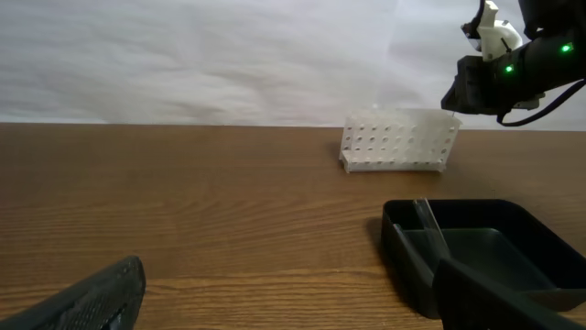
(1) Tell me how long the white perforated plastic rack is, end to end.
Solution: 0.190 m
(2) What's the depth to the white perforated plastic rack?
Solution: 0.479 m
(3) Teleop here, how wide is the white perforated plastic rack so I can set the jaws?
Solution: 0.101 m
